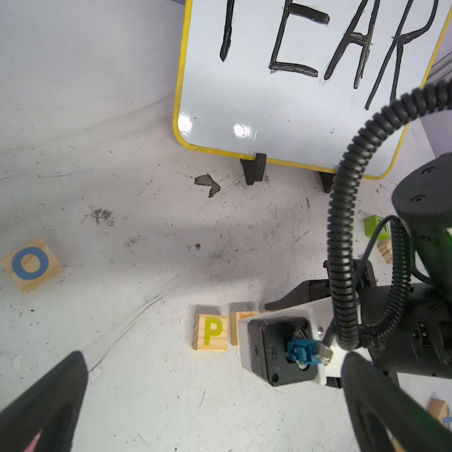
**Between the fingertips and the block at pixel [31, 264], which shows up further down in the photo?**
the fingertips

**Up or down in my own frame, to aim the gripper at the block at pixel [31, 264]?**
down

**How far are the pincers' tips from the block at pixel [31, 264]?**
~177 mm

